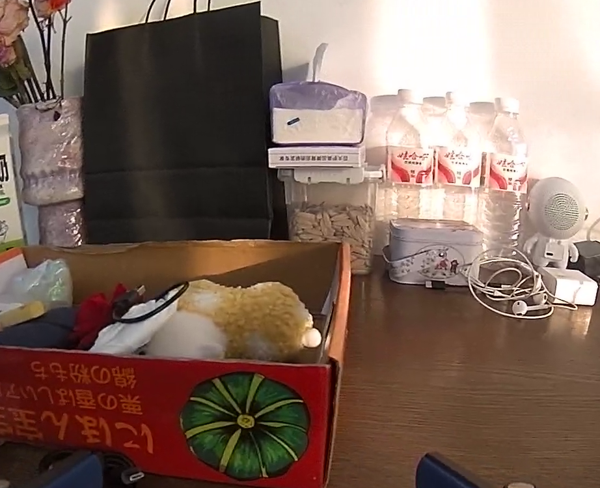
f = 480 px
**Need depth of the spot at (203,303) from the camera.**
12.0 in

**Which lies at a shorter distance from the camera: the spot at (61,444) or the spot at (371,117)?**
the spot at (61,444)

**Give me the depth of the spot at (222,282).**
16.6 in

